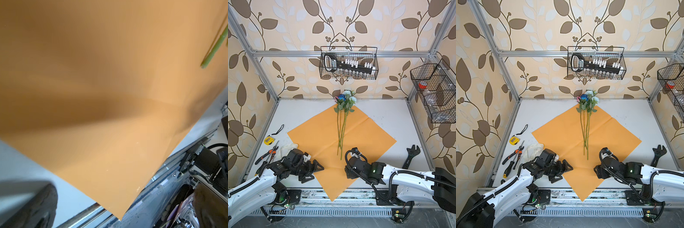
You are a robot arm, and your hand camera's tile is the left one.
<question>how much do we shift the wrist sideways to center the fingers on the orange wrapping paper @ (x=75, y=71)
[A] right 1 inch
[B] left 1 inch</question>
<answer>B</answer>
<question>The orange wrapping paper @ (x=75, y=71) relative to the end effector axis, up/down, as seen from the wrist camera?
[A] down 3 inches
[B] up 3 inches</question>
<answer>B</answer>
